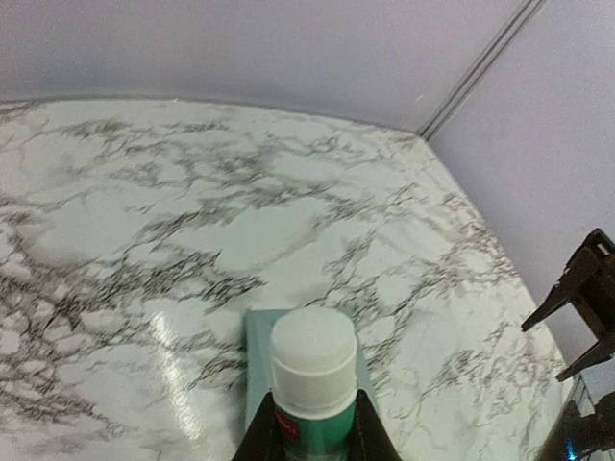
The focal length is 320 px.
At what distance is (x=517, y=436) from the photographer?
1.127ft

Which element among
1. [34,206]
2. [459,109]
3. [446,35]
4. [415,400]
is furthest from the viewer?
[459,109]

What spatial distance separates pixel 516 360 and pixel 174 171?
580 mm

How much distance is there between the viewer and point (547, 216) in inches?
23.41

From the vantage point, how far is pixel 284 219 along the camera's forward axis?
395 mm

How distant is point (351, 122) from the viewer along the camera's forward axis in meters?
0.64

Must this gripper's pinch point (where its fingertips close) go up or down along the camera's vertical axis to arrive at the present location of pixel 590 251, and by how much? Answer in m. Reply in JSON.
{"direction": "up", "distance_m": 0.042}

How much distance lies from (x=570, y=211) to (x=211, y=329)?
2.341 ft

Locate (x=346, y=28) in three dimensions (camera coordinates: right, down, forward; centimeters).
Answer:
(5.7, -36.1, 48.2)

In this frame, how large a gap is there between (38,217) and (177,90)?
30.6 centimetres

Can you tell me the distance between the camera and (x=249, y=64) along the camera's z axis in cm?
47.7

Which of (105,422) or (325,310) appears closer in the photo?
(325,310)

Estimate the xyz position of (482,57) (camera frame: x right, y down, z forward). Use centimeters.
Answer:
(41.8, -44.4, 64.2)

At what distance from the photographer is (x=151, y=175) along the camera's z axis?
1.123 feet

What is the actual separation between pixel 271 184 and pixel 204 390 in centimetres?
27.1

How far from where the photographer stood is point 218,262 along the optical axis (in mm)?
318

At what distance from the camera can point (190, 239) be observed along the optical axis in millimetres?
319

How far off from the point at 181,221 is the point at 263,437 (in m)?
0.30

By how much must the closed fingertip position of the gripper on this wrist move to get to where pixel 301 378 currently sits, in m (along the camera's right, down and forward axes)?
(-0.003, -0.027, -0.037)

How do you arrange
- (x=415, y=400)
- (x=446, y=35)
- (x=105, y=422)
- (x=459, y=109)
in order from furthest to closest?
(x=459, y=109), (x=446, y=35), (x=415, y=400), (x=105, y=422)

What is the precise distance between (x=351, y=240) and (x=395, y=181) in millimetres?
208

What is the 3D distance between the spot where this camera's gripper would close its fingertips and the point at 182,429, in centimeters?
18.6

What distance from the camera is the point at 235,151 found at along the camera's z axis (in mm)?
430

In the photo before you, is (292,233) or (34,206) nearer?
(34,206)

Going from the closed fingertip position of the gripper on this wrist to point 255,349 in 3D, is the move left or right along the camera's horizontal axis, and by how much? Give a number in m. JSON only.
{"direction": "left", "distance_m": 0.052}

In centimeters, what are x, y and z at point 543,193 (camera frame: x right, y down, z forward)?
(51.4, -9.7, 59.7)

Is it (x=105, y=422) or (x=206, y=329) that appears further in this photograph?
(x=206, y=329)
